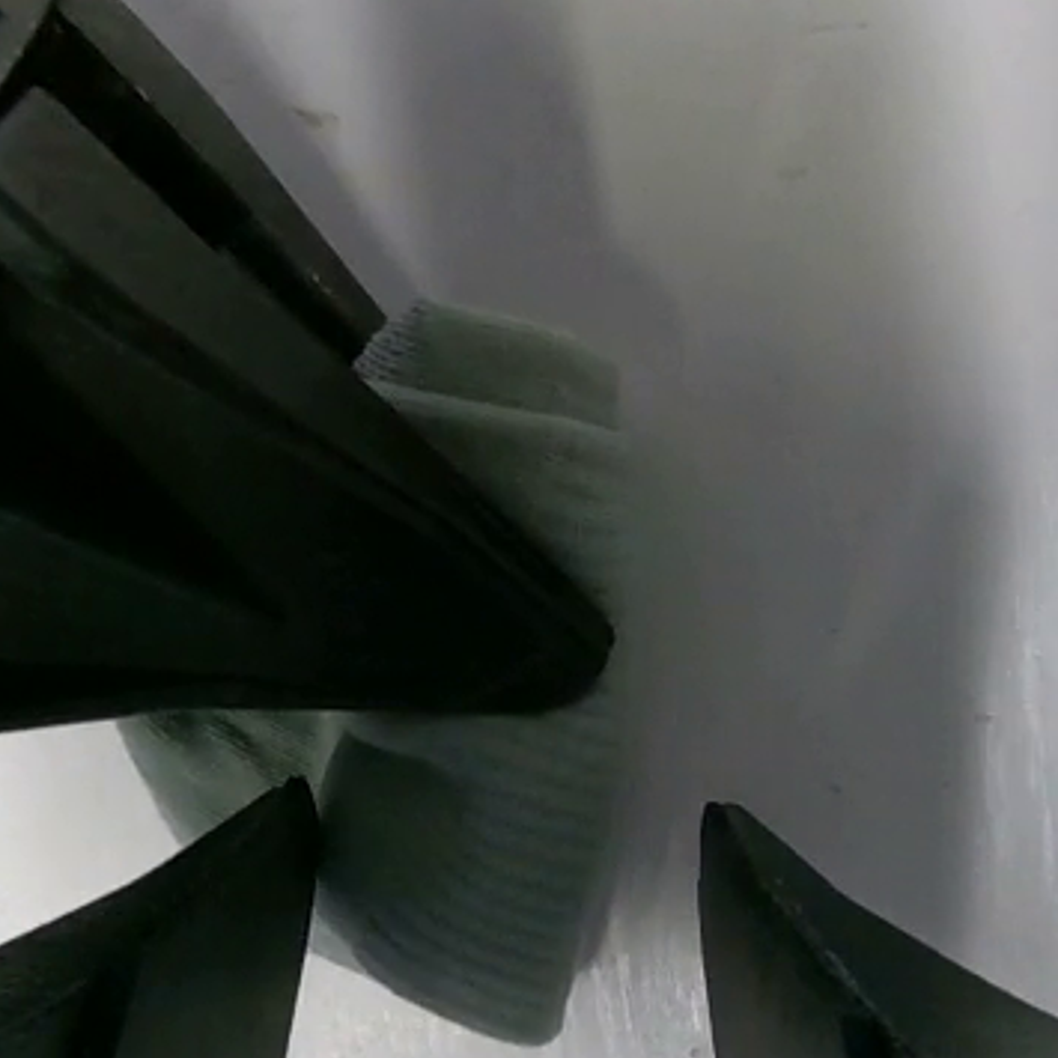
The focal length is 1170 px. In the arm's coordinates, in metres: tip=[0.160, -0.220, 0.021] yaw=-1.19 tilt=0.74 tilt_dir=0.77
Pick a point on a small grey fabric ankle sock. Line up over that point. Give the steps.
Small grey fabric ankle sock: pixel (469, 824)
Spot straight below the gripper: (506, 823)
Offset right in the picture ≈ -0.003 m
Offset up in the picture ≈ 0.001 m
Picture right, in the arm's axes = (cos(yaw), sin(yaw)) = (cos(-1.19), sin(-1.19)) = (0.372, -0.928)
Picture up, in the arm's axes = (-sin(yaw), cos(yaw)) = (0.928, 0.372)
Move = offset right × picture right + offset up × picture up = -0.003 × (0.372, -0.928) + 0.001 × (0.928, 0.372) = (0.000, 0.003) m
Goal = tip + move = (0.160, -0.220) + (0.000, 0.003) = (0.160, -0.217) m
Distance to move = √(0.000² + 0.003²) = 0.003 m
Already lined up (within 0.02 m)? 0.003 < 0.02, so yes
